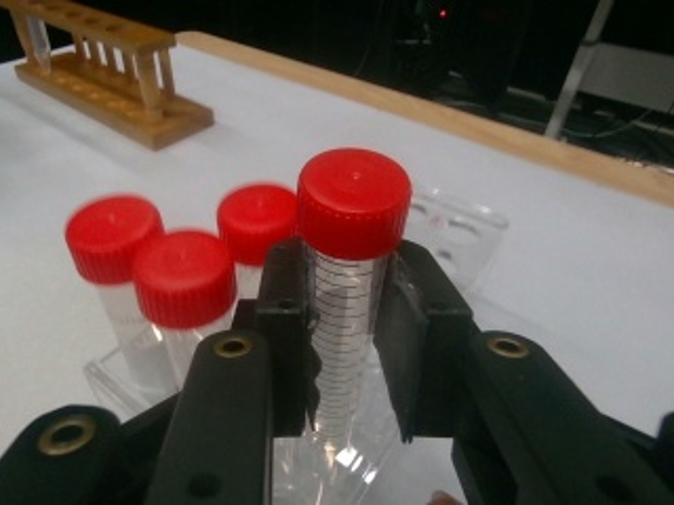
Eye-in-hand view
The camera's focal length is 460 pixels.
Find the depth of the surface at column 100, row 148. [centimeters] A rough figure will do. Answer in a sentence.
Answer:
The surface at column 100, row 148 has a depth from the camera of 36 centimeters.
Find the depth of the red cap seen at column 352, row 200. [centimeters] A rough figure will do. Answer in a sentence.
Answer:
The red cap seen at column 352, row 200 has a depth from the camera of 7 centimeters.
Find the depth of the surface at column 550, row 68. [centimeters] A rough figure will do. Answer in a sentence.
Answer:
The surface at column 550, row 68 has a depth from the camera of 197 centimeters.
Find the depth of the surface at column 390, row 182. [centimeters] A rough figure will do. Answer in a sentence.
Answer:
The surface at column 390, row 182 has a depth from the camera of 7 centimeters.
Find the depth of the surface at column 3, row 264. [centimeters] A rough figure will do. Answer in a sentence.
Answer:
The surface at column 3, row 264 has a depth from the camera of 26 centimeters.
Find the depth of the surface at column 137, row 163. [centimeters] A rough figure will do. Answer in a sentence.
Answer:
The surface at column 137, row 163 has a depth from the camera of 35 centimeters.
